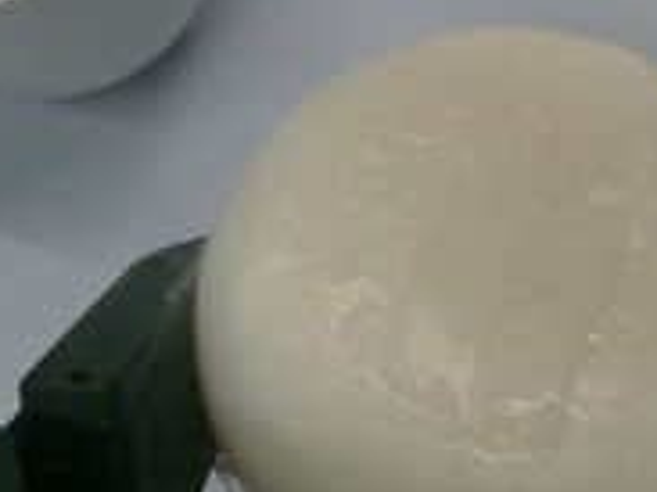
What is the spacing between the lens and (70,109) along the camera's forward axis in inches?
7.83

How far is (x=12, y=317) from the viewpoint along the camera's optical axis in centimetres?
17.6

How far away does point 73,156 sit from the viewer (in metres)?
0.192

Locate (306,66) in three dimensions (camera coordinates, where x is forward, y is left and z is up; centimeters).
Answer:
(18.5, 0.4, 4.2)

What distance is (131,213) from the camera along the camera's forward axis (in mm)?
180

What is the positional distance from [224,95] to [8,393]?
79 mm

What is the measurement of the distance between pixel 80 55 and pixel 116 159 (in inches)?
1.29

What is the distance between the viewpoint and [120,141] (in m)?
0.190

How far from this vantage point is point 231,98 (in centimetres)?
18.7

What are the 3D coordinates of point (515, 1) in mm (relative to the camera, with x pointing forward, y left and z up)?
(178, -44, 57)

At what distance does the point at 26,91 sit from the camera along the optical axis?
166 mm

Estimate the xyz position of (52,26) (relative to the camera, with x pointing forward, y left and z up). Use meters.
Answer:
(0.150, 0.050, 0.040)

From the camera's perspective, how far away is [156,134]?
0.618ft

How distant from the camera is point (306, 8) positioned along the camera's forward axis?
19.3 centimetres

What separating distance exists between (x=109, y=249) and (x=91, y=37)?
46 mm
